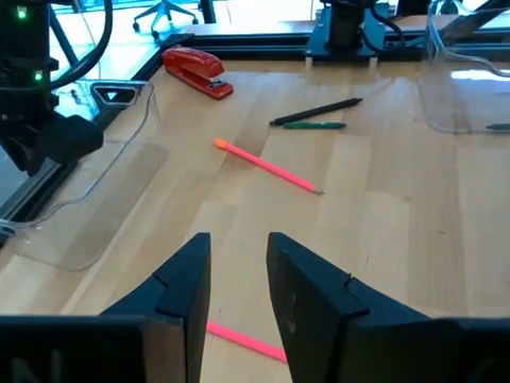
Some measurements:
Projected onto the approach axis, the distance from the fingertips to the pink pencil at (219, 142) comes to 0.420 m.
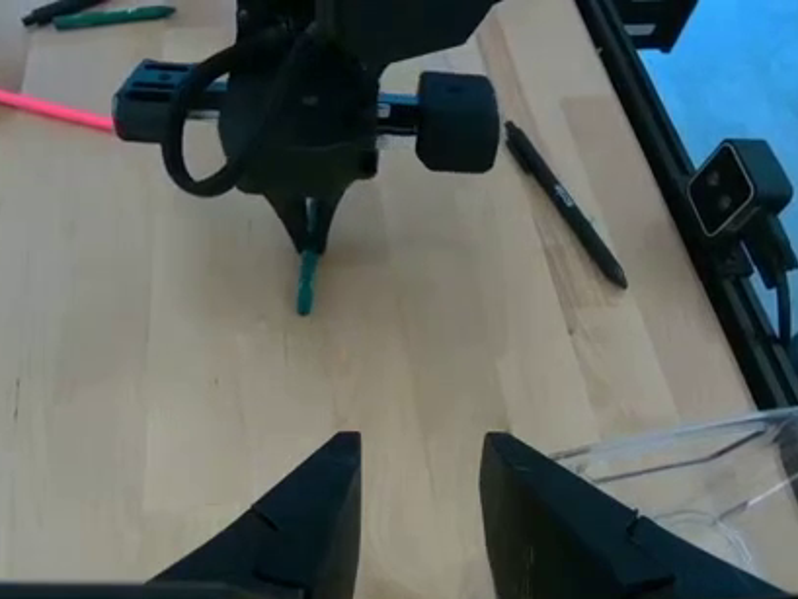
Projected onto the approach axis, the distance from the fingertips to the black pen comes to 0.353 m.
